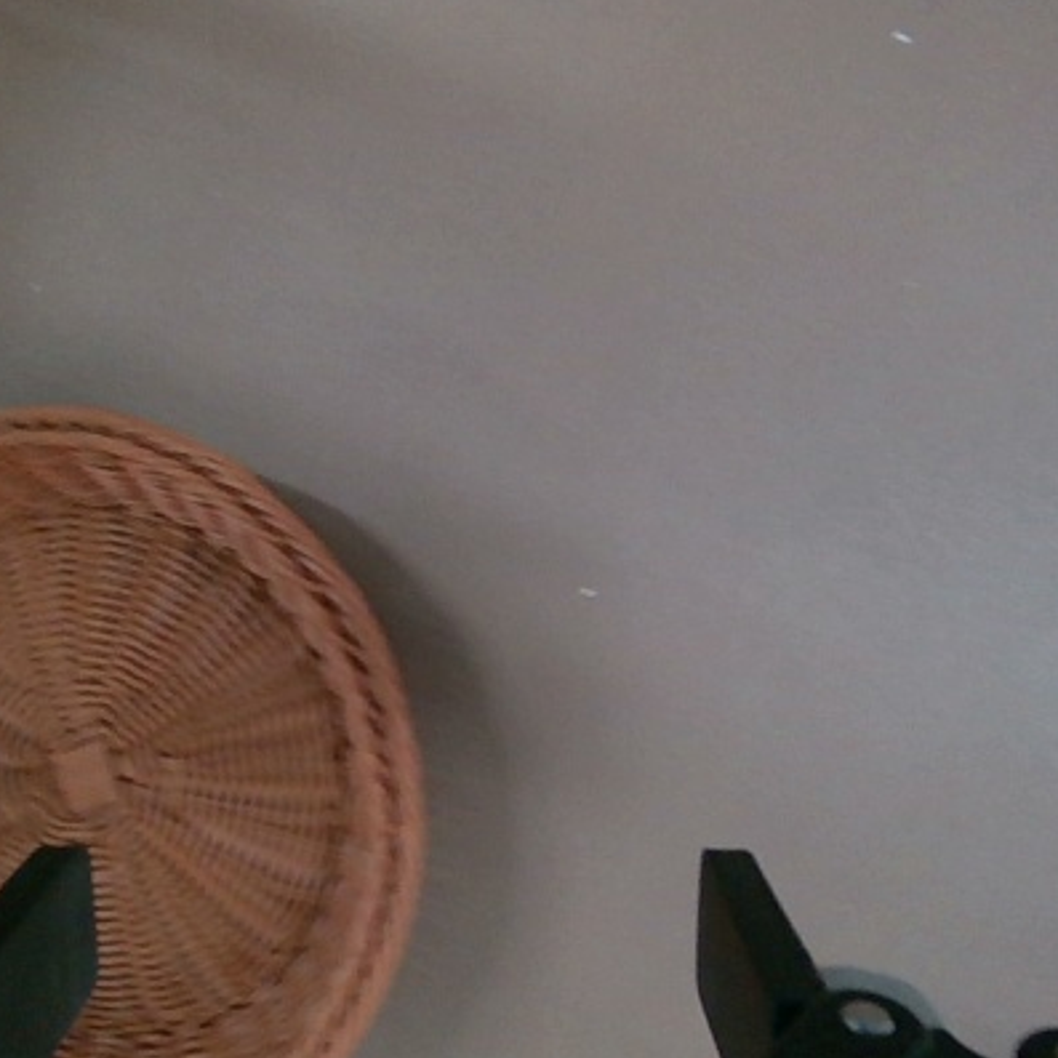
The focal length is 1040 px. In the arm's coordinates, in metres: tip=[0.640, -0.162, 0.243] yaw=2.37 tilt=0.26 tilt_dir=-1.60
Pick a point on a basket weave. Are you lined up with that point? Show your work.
Basket weave: pixel (62, 771)
Where the gripper would land: (556, 678)
Error right in the image ≈ -0.199 m
Error up in the image ≈ -0.038 m
Image right, in the arm's axes = (cos(yaw), sin(yaw)) = (cos(2.37), sin(2.37)) = (-0.717, 0.697)
Image up, in the arm's axes = (-sin(yaw), cos(yaw)) = (-0.697, -0.717)
Move = error right · image right + error up · image up = -0.199 · (-0.717, 0.697) + (-0.038) · (-0.697, -0.717) = (0.169, -0.111) m
Goal = tip + move = (0.640, -0.162) + (0.169, -0.111) = (0.809, -0.273) m
Length of the move = √(0.169² + (-0.111)²) = 0.202 m
Lined up (within 0.02 m)? 0.202 ≥ 0.02, so no
